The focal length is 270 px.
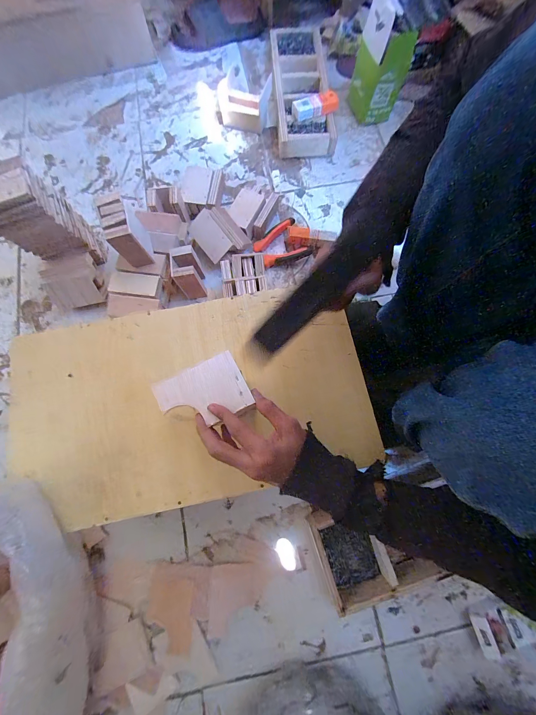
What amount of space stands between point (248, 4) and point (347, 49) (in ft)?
0.994

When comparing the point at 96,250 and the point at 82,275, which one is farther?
the point at 96,250

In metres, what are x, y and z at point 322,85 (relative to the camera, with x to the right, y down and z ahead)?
(0.139, -0.697, 0.692)

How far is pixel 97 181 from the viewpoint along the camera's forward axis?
0.656m

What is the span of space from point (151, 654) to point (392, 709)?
383mm

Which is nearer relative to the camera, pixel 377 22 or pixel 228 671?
pixel 228 671

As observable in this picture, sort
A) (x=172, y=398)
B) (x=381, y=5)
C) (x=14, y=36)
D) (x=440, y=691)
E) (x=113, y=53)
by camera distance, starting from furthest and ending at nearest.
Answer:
1. (x=113, y=53)
2. (x=14, y=36)
3. (x=381, y=5)
4. (x=440, y=691)
5. (x=172, y=398)

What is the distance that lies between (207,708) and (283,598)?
192mm

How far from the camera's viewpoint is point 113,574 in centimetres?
46.3

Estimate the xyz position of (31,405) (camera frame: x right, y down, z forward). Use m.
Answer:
(-0.352, 0.071, 0.403)

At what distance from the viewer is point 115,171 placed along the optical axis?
2.161ft

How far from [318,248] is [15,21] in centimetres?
90.2

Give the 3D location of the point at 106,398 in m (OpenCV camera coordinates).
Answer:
(-0.247, 0.062, 0.415)

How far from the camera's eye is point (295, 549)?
0.477 m

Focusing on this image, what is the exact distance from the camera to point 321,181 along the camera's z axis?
64.9 centimetres

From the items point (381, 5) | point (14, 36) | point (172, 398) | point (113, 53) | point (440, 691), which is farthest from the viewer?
point (113, 53)

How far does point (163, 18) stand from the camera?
30.77 inches

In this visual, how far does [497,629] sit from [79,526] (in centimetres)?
65.0

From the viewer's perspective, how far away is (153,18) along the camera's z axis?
2.630ft

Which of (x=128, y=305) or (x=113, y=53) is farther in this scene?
(x=113, y=53)

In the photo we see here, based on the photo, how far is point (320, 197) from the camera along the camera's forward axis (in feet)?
2.088

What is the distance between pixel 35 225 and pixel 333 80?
2.587ft

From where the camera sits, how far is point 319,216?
0.629 m
